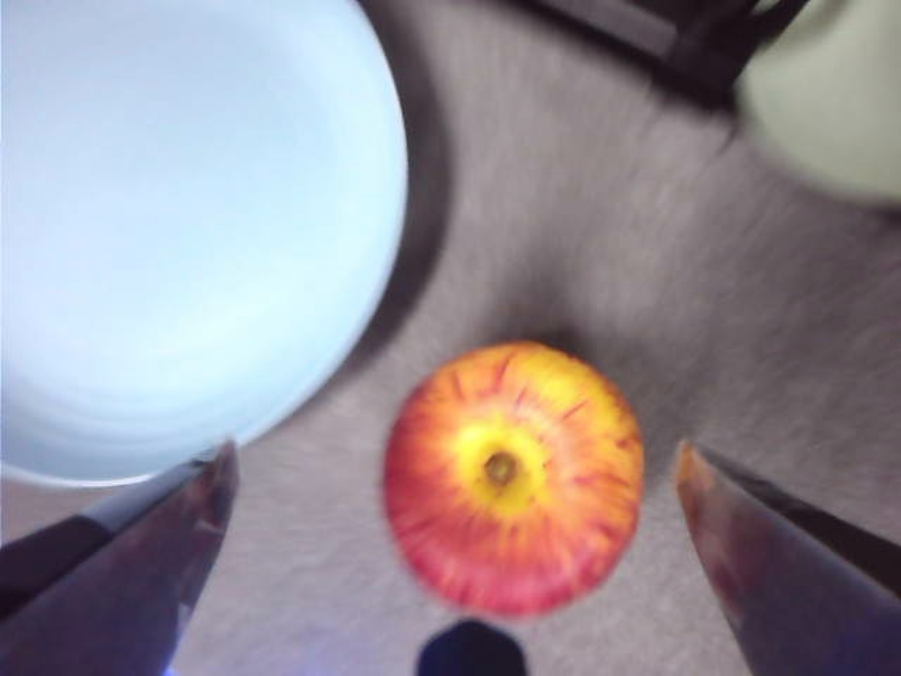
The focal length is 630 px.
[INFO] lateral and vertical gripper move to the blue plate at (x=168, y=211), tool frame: left by 10.4 cm, up by 3.1 cm
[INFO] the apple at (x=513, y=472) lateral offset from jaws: right by 1.2 cm
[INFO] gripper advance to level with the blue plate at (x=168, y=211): 11.3 cm
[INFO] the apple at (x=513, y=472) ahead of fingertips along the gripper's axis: 1.2 cm
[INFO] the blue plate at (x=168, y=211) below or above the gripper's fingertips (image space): above
